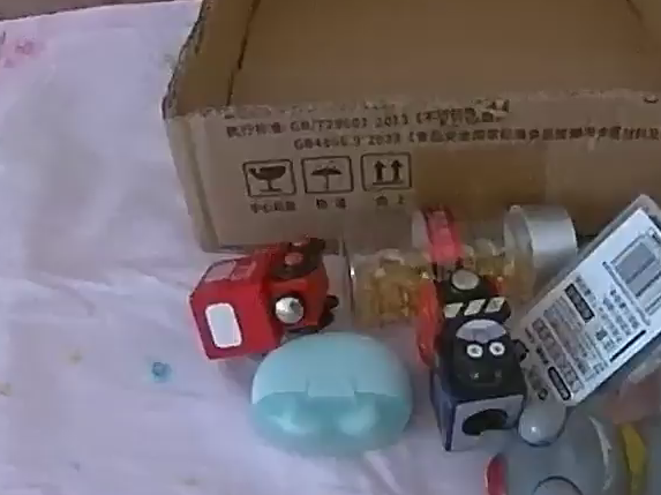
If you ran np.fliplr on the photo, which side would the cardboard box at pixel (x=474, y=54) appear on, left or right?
left
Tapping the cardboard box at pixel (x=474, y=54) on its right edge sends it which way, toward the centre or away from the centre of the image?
toward the centre
